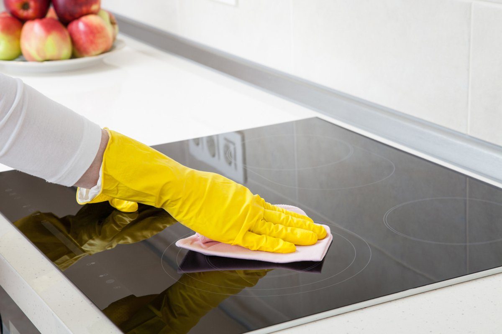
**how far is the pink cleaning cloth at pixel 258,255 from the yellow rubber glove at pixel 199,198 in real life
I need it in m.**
0.090

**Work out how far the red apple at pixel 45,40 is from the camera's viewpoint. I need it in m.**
1.676

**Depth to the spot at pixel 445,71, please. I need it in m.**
1.198

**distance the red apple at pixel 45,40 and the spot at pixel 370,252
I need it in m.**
0.920

